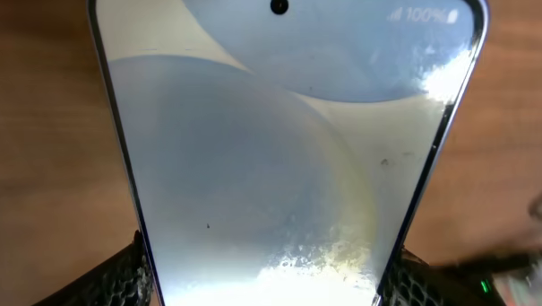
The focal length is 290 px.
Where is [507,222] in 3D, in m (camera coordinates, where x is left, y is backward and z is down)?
(-0.260, -0.314, 0.077)

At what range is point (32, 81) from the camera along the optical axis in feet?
0.284

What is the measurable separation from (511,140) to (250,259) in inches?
6.82

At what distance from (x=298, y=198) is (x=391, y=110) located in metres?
0.033

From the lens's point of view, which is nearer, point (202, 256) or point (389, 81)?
point (389, 81)

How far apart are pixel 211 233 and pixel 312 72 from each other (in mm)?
54

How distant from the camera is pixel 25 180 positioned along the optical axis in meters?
0.120

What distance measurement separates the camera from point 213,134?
0.073 metres

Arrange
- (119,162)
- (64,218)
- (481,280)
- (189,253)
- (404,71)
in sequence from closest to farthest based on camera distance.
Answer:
1. (404,71)
2. (189,253)
3. (119,162)
4. (64,218)
5. (481,280)

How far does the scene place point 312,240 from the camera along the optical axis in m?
0.088

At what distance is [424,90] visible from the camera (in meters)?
0.070

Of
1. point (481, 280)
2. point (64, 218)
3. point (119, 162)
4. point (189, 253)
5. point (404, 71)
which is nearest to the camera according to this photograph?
point (404, 71)

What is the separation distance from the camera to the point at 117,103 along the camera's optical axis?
0.070 meters

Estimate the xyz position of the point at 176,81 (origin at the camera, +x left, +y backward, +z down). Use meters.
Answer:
(0.022, -0.067, -0.017)

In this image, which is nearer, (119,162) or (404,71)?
(404,71)

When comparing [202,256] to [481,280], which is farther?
[481,280]

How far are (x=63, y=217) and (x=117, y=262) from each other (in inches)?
3.78

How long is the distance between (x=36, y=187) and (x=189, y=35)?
11.2 cm

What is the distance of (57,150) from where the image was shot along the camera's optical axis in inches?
4.33

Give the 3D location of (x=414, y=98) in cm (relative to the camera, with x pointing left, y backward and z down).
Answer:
(-3.5, -7.0, -1.3)

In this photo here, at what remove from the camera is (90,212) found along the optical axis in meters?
0.147

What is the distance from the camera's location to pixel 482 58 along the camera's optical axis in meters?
0.113
